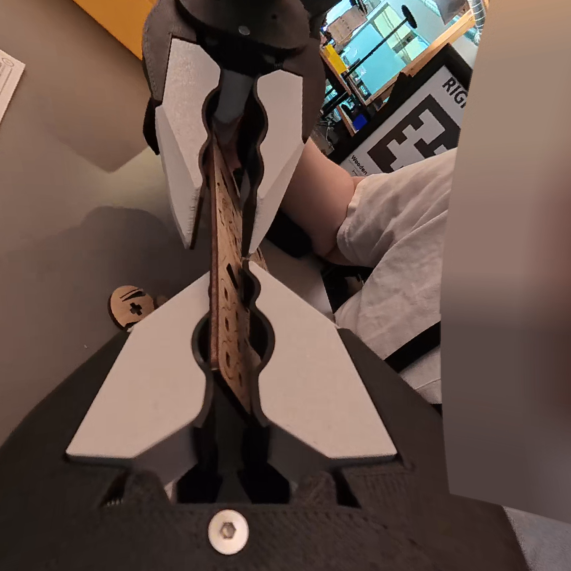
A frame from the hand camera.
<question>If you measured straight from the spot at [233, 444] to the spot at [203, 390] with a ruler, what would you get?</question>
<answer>About 0.133 m.</answer>
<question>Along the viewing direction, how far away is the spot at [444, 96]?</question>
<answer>About 0.730 m.</answer>
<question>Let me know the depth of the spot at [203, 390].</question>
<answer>About 0.075 m.</answer>
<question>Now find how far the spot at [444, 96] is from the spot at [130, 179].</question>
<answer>About 0.705 m.</answer>
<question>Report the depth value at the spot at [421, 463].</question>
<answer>About 0.066 m.</answer>
